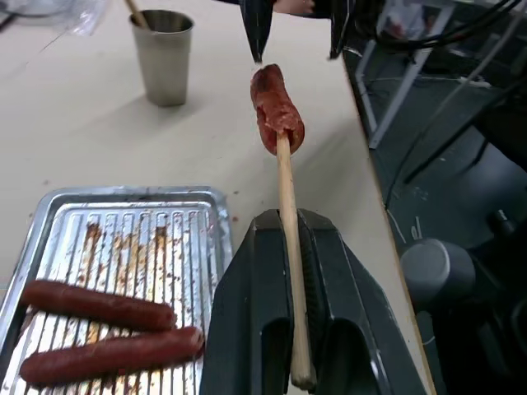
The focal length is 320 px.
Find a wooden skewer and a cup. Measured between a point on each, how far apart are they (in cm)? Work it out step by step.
Wooden skewer: pixel (286, 177), depth ≈ 10.5 cm
Cup: pixel (163, 58), depth ≈ 31.6 cm
Offset in the image plane ≈ 16.8 cm
Depth offset = 31.6 − 10.5 = 21.1 cm
Total distance = √(offset in the image plane² + depth offset²) = √(16.8² + 21.1²) = 27.0 cm
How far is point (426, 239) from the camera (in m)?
0.443
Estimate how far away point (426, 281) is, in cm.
40.6
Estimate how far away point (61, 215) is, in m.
0.239
